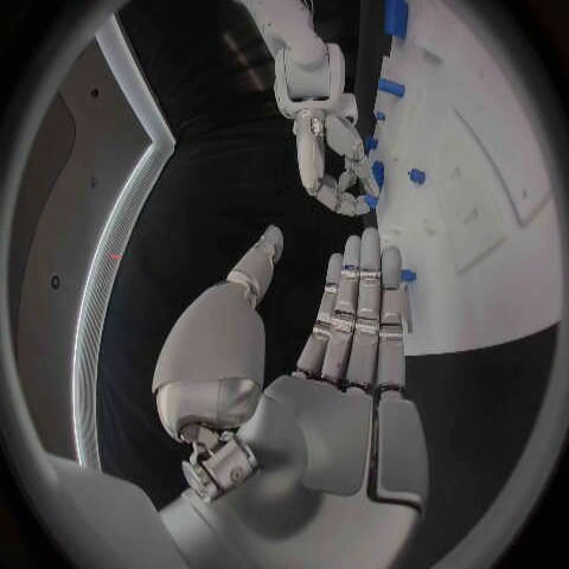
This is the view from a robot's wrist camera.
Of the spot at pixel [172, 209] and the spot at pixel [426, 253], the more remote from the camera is the spot at pixel [172, 209].
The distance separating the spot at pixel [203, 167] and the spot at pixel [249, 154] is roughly 423 mm.
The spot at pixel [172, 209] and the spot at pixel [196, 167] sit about 370 mm from each other.
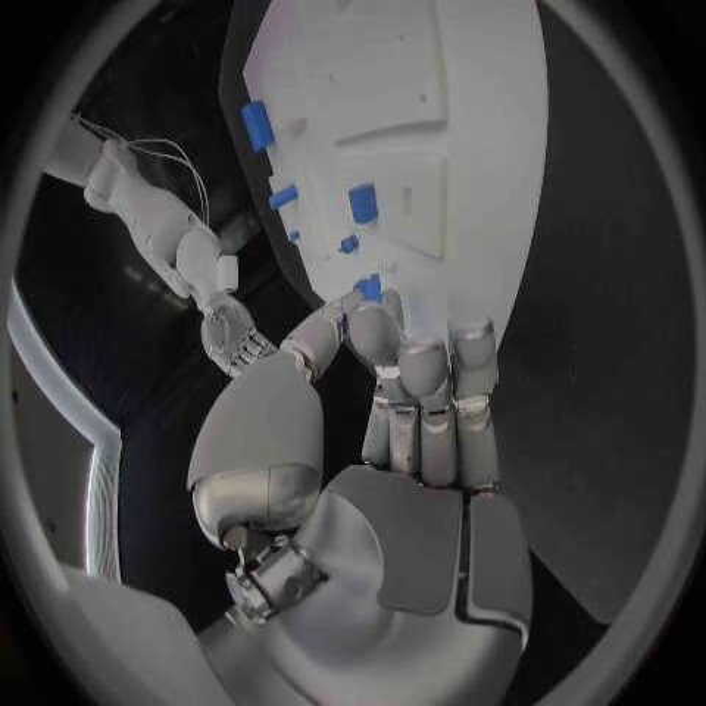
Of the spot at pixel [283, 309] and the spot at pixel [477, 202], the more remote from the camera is the spot at pixel [283, 309].
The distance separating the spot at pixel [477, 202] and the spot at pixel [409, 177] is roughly 43 mm.
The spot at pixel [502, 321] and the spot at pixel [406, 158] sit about 106 mm from each other.
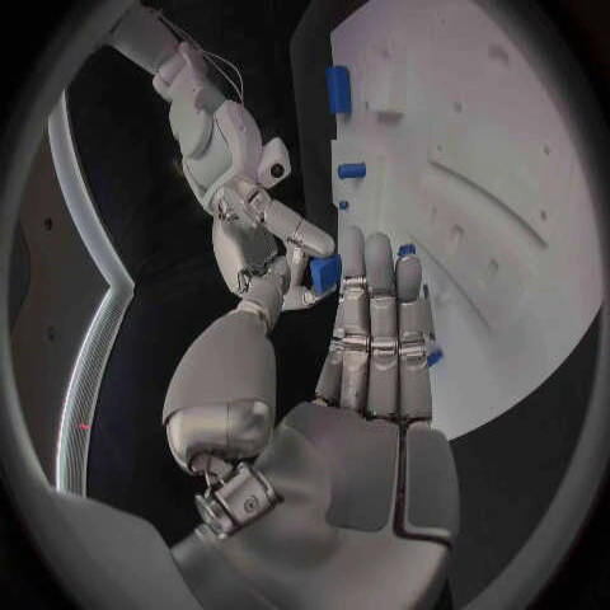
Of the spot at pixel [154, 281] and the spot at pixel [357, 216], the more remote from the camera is the spot at pixel [154, 281].
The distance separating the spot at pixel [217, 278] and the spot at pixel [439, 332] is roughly 1256 mm.
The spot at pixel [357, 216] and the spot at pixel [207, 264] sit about 1343 mm from each other.
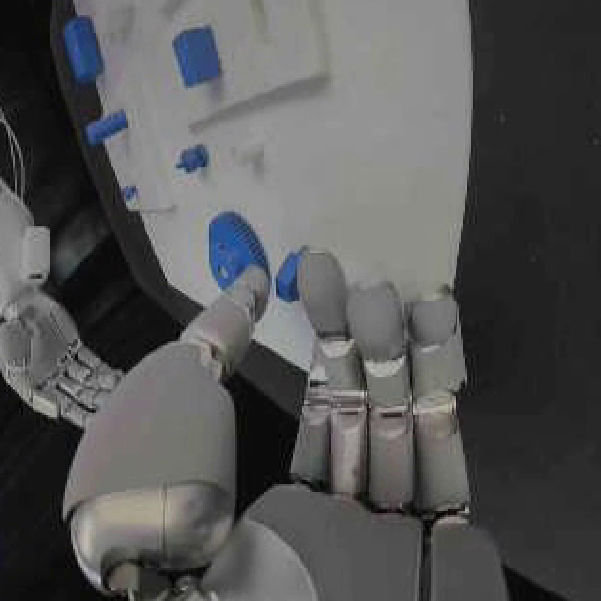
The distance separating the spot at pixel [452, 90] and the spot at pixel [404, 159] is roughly 29 mm.
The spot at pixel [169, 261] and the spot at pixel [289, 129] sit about 272 mm from each other.
